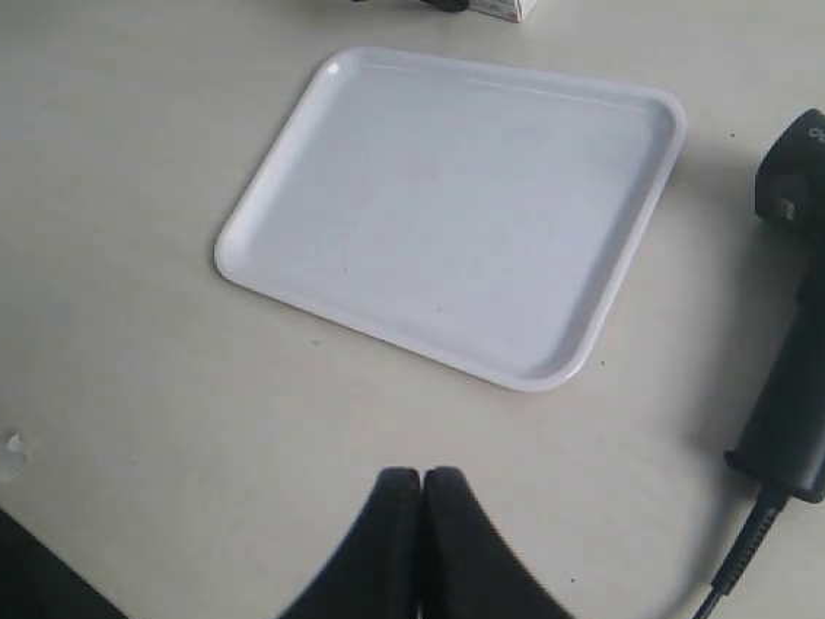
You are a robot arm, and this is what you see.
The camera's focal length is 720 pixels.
**Question:** Sweeping your eyes across from the right edge, would the black barcode scanner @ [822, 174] be seen before or after the midpoint?
[1] after
[2] before
**Answer:** 2

**Question:** In normalised coordinates running from -1 at the left edge to +1 at the right edge, is the black barcode scanner's horizontal coordinate negative or positive?
[1] negative
[2] positive
**Answer:** 2

